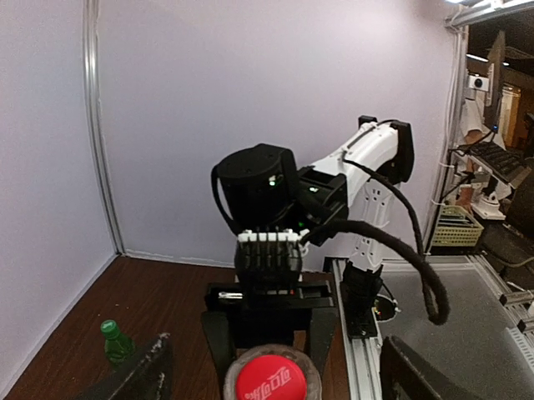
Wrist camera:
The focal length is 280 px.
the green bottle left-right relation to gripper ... Left
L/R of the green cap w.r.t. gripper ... Left
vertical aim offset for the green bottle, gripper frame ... 11.2 in down
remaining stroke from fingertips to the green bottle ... 7.5 in
